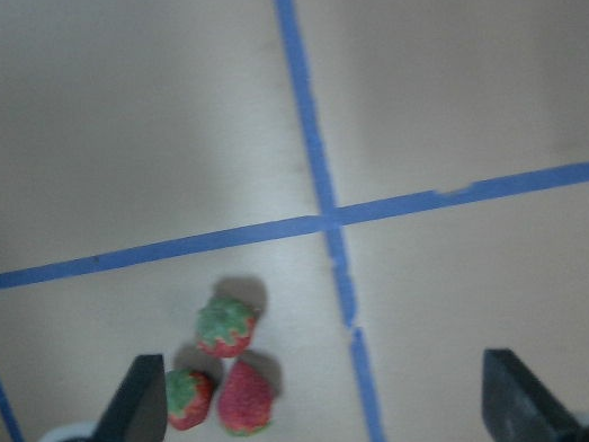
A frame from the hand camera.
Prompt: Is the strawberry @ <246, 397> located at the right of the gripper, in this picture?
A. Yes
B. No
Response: B.

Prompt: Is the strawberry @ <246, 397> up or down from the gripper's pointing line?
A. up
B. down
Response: B.

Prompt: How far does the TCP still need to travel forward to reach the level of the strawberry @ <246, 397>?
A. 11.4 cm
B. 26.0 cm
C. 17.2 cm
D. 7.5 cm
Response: A.

